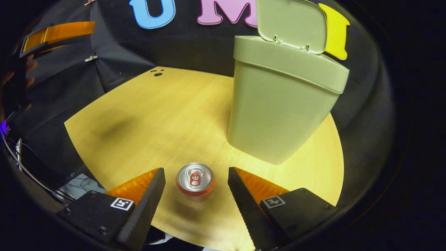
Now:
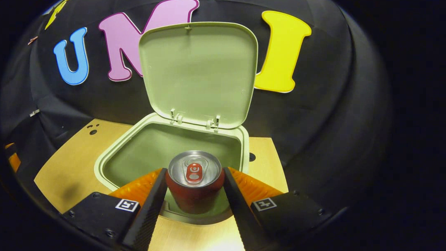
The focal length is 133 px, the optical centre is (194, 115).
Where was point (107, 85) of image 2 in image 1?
[191, 28]
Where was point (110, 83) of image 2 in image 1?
[195, 27]
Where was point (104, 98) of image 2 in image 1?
[182, 41]
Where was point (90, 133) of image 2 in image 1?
[154, 75]
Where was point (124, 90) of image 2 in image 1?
[210, 34]
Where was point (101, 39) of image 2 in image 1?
out of view
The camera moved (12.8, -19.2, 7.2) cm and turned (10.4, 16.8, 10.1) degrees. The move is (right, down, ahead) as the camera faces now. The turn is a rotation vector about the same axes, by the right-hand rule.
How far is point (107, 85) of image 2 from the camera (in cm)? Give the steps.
In image 1: (191, 28)
Lens distortion: too large to triangulate
Depth by eye ≈ 44.9 cm
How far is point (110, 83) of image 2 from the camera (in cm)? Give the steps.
In image 1: (195, 27)
Lens distortion: too large to triangulate
Depth by eye ≈ 44.0 cm
